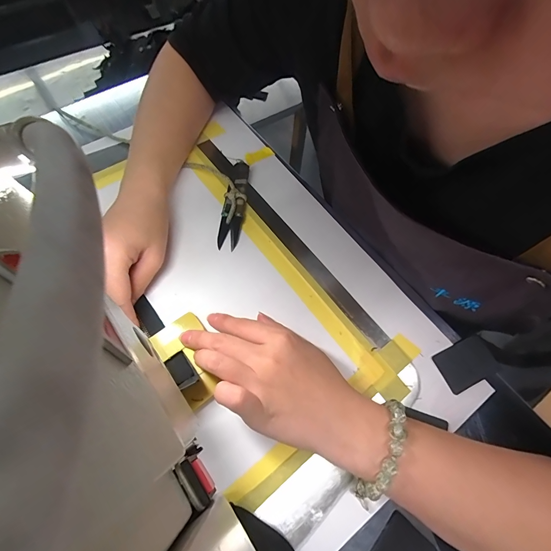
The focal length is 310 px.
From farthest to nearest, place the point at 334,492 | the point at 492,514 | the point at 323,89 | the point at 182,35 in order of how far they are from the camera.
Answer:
the point at 182,35
the point at 323,89
the point at 334,492
the point at 492,514

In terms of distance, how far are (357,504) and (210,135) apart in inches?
15.71

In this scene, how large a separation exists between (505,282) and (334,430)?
154 mm

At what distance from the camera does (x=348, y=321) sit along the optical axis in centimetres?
29.0

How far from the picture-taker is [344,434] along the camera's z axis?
0.21 meters

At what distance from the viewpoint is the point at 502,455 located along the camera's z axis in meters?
0.21

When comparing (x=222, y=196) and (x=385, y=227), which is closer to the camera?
(x=385, y=227)

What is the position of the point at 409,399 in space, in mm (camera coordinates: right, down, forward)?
(114, 105, 263)

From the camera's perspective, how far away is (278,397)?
209 millimetres

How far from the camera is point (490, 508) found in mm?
194

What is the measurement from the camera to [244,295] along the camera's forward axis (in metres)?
0.30

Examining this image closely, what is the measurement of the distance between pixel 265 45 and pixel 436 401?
1.201 ft

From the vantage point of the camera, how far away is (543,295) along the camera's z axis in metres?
0.20

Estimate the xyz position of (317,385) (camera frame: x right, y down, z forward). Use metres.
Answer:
(0.029, 0.076, 0.216)

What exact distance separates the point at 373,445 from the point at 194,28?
427mm

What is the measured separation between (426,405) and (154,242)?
27.5 centimetres

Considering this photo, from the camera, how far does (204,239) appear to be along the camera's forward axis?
0.32m

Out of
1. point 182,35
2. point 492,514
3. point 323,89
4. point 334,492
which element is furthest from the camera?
point 182,35

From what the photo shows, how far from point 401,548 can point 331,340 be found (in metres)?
0.15

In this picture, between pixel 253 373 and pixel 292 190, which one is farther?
pixel 292 190

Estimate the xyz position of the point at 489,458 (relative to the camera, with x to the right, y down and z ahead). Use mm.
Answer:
(145, 124, 209)

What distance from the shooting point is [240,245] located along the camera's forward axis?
12.60 inches

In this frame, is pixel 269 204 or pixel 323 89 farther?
pixel 269 204
